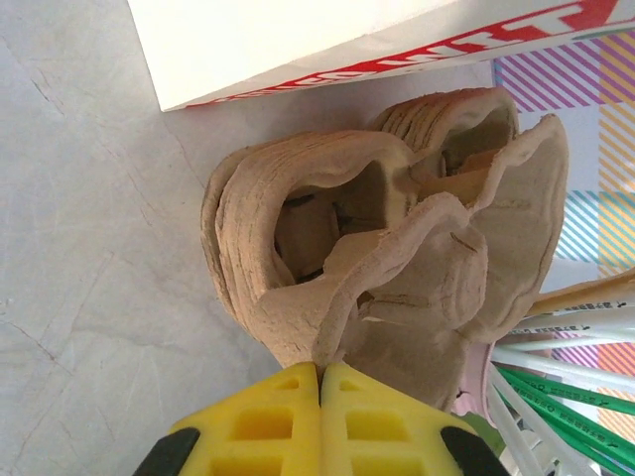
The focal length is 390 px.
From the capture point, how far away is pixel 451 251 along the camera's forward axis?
0.479 feet

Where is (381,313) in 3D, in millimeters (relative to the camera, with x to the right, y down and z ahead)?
(27, 29, 152)

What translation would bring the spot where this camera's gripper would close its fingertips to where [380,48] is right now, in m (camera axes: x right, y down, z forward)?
(0.015, -0.083, 0.004)

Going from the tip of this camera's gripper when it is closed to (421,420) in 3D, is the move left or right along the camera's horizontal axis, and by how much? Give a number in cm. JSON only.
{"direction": "right", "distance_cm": 1.7}

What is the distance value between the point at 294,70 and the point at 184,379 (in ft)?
0.637

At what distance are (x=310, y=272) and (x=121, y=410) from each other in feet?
0.429

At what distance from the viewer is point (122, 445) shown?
22.0cm

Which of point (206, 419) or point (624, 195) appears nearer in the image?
point (206, 419)

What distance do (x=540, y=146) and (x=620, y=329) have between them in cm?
10.2

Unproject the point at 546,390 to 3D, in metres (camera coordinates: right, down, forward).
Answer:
(0.166, 0.107, 0.274)

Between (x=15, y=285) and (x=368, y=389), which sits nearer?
(x=368, y=389)

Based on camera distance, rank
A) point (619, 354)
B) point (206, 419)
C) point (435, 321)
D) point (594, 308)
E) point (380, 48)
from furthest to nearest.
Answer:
point (619, 354) > point (594, 308) > point (435, 321) > point (380, 48) > point (206, 419)

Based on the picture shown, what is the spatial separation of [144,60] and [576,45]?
0.376m

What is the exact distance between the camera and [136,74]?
194 mm

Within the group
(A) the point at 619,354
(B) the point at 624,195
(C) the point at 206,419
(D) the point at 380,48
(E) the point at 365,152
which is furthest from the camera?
(A) the point at 619,354

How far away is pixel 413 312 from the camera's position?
15.2cm

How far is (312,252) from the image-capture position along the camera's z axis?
0.215 metres

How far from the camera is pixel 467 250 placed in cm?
14.7

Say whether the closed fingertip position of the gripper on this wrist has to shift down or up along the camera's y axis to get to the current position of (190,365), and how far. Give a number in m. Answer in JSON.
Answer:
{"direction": "down", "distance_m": 0.042}

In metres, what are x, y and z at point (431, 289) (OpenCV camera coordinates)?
(0.045, 0.019, 0.149)

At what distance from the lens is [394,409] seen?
6.9 centimetres

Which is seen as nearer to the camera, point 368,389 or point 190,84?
point 368,389

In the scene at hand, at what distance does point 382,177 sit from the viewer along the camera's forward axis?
0.201 metres

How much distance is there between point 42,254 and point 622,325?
28.4 cm

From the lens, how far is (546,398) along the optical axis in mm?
266

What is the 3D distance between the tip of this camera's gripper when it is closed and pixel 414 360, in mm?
70

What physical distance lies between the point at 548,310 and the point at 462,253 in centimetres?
12.0
